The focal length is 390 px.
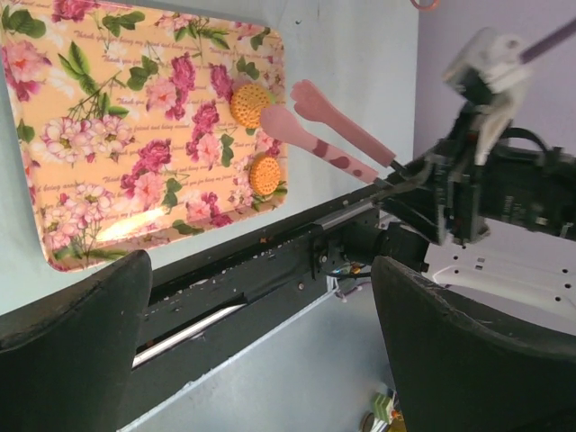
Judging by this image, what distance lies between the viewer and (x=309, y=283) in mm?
596

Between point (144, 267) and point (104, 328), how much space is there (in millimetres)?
37

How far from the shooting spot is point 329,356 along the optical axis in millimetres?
689

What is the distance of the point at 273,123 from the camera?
371mm

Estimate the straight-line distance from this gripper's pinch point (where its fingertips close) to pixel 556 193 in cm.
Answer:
22.8

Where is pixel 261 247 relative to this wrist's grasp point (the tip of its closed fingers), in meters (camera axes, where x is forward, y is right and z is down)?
(0.368, -0.024, 0.023)

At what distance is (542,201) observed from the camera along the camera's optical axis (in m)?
0.273

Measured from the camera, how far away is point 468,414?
82 mm

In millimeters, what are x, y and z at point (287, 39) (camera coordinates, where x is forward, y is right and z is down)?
(485, -1, -222)

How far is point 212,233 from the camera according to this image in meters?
0.440

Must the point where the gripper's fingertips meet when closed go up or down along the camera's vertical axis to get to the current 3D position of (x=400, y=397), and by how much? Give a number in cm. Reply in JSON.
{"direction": "down", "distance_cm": 3.8}

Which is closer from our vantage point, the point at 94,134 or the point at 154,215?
the point at 94,134

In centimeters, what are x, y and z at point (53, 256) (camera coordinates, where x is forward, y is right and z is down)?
(30.5, -19.3, 3.4)

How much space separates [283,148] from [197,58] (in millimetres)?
157

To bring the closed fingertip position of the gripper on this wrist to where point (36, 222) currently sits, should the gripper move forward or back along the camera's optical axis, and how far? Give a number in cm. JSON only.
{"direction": "forward", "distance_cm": 13.3}

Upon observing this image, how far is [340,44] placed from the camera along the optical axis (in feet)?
1.871

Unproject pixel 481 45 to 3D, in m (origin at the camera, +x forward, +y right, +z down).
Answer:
(0.241, 0.117, -0.104)

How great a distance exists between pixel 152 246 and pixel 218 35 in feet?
0.747

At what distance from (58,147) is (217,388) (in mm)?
344

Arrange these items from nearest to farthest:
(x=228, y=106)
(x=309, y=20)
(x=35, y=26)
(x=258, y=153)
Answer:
(x=35, y=26), (x=228, y=106), (x=258, y=153), (x=309, y=20)

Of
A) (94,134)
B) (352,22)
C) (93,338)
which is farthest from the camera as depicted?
(352,22)

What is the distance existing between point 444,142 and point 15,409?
287 mm

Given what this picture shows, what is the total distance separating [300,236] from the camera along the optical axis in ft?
1.857

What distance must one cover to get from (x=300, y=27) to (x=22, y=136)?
362mm

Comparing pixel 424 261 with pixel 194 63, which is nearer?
pixel 194 63

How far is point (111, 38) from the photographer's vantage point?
1.038 feet

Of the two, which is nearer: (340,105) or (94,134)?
(94,134)
